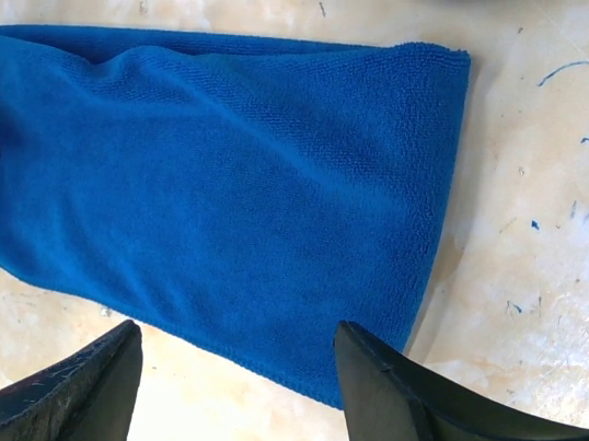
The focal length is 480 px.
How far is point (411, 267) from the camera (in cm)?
19.4
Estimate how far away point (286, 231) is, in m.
0.217
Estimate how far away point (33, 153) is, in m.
0.286
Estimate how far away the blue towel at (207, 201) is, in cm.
24.3
